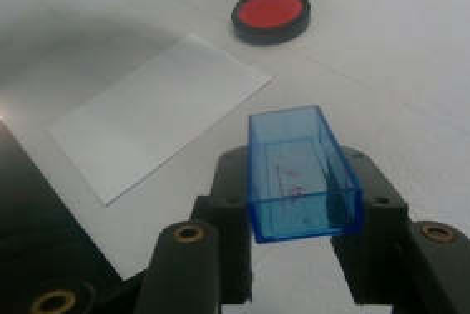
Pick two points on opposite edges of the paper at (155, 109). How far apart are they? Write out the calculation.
Physical size ~ 14.6 cm
Edge pixels: (77, 166), (231, 56)
Apparent size = sqrt((231 - 77)**2 + (166 - 56)**2) = 189 px
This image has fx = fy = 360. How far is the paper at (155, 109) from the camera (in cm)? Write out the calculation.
Distance = focal length * physical size / apparent size = 360 * 14.6 / 189 = 27.8 cm
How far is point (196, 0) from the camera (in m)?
0.36
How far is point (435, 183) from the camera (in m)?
0.20
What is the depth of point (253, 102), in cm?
26.6
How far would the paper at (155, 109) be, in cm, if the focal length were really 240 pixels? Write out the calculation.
Distance = focal length * physical size / apparent size = 240 * 14.6 / 189 = 18.5 cm
